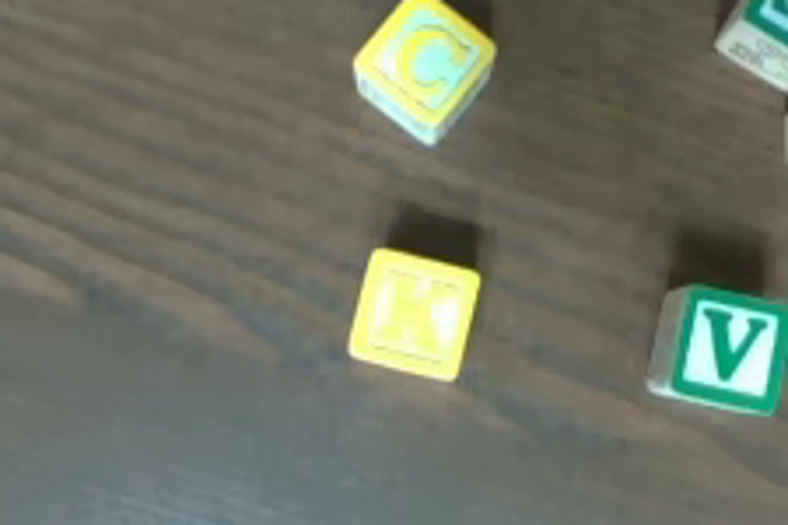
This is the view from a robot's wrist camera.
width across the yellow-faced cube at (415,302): 29 mm
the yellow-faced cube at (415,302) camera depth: 307 mm
